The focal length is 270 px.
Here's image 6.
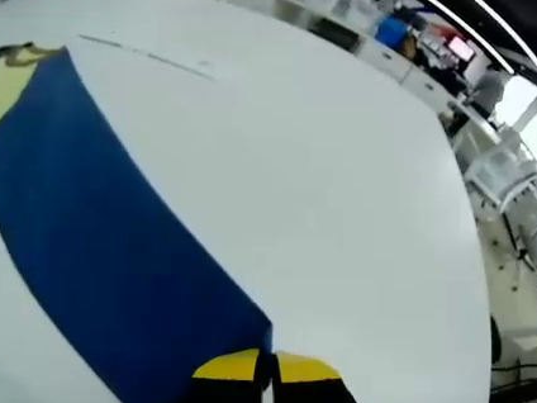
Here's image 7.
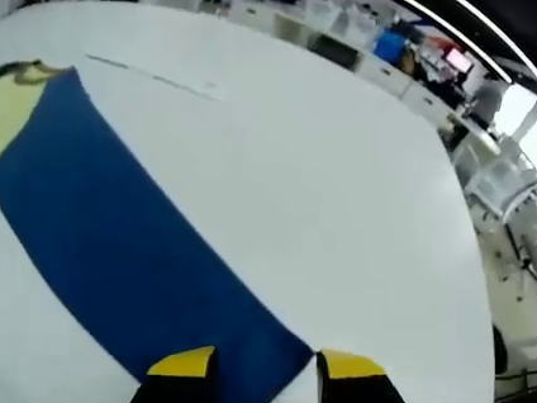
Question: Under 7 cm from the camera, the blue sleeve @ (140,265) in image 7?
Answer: no

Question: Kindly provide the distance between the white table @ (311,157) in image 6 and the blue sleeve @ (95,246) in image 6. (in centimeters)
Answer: 21 cm

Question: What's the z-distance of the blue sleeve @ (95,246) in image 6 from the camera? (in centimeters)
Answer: 14 cm

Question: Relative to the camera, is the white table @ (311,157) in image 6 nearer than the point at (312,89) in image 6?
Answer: yes

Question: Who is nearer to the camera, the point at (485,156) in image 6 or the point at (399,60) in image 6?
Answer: the point at (485,156) in image 6

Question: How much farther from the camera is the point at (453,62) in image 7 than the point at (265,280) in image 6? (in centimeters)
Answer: 316 cm

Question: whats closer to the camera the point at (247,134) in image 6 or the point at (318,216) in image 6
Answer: the point at (318,216) in image 6

